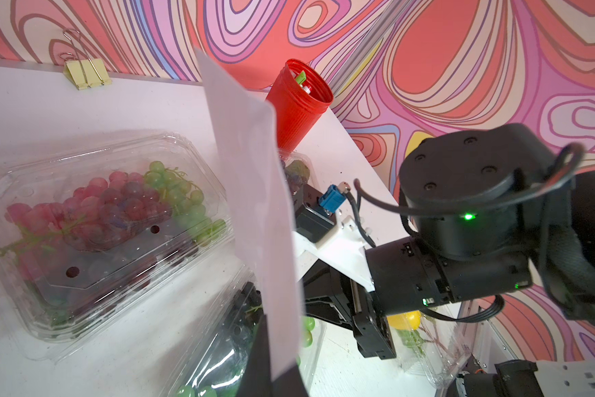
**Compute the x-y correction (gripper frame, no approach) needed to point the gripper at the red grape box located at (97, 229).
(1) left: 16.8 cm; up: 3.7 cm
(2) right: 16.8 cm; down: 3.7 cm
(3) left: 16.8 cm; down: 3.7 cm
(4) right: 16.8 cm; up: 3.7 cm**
3

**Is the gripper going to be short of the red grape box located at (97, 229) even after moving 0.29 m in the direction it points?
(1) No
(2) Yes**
1

